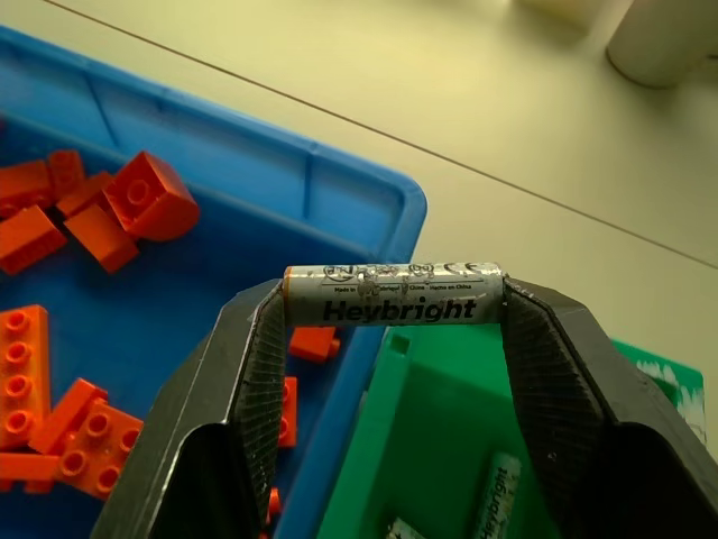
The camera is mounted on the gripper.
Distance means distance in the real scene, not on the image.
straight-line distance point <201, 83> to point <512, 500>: 28.9 cm
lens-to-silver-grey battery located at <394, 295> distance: 9.6 cm
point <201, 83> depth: 28.5 cm
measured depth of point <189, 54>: 29.9 cm
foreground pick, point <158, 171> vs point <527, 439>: Point <527, 439>
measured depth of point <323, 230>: 22.6 cm
